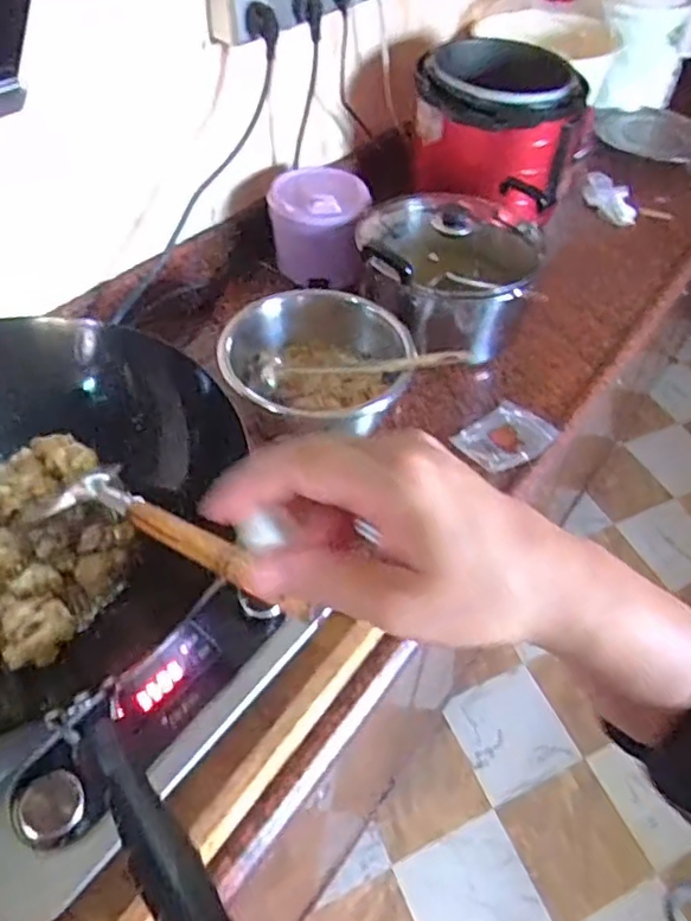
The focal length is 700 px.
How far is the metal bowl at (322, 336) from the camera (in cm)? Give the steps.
Edge pixels: (215, 351), (416, 351)
True size ≈ 25.2 cm
Size in the image = 416 − 215 = 201 px
Depth = focal length × true size / size in the image = 700 × 25.2 / 201 = 87.8 cm
